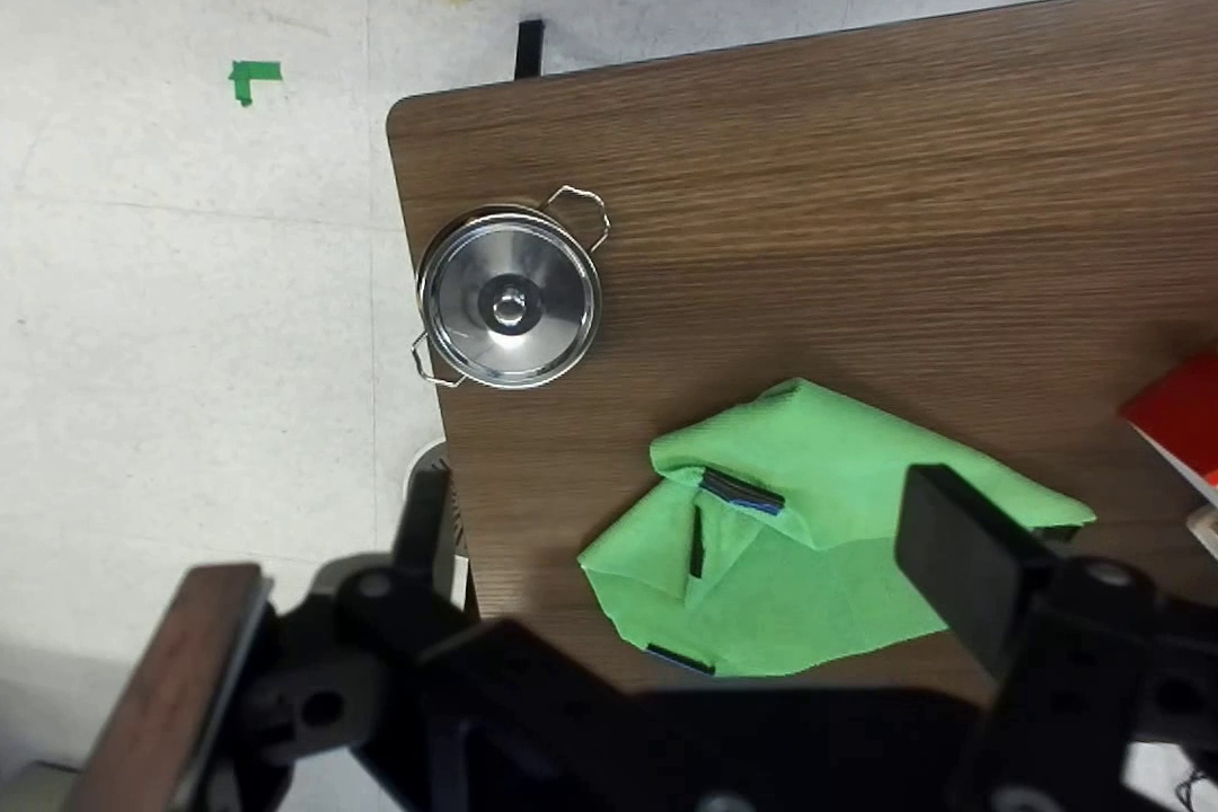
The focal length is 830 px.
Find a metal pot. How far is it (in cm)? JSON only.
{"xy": [508, 285], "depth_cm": 46.7}
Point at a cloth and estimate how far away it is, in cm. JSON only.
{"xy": [788, 596], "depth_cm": 54.5}
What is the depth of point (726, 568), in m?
0.544
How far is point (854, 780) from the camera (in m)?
0.080
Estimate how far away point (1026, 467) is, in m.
0.487
